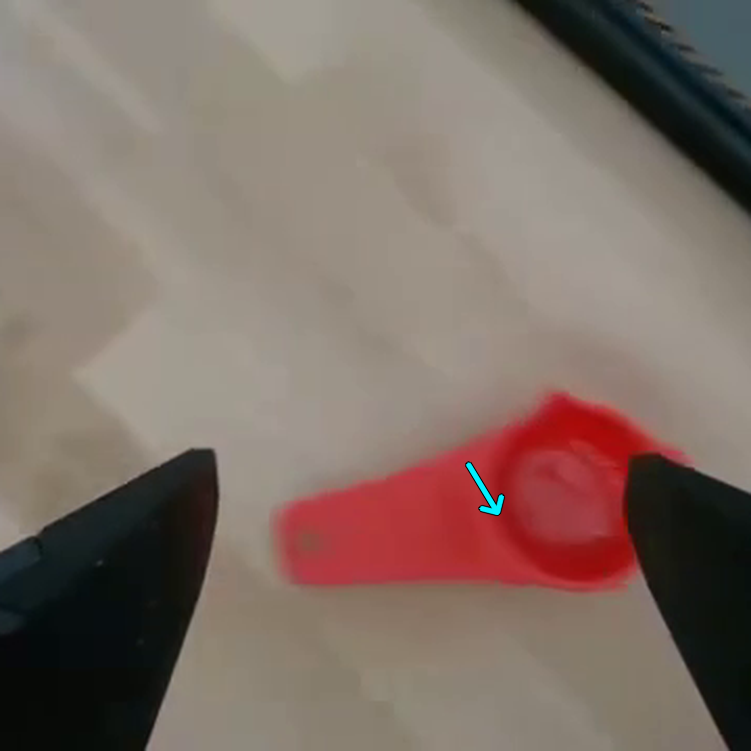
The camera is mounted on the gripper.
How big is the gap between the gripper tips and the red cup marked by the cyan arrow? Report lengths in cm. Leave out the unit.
12.3
